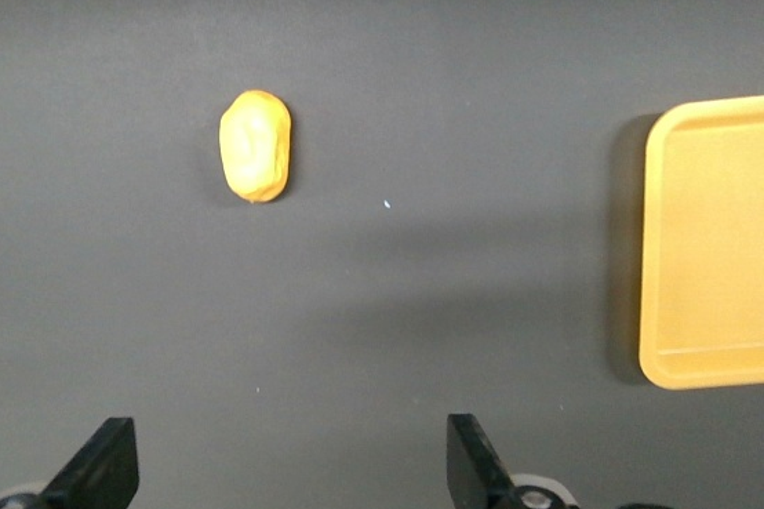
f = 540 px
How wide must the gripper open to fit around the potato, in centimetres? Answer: 5.9 cm
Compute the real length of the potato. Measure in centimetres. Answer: 9.3 cm
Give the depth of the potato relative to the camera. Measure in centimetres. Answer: 43.7 cm
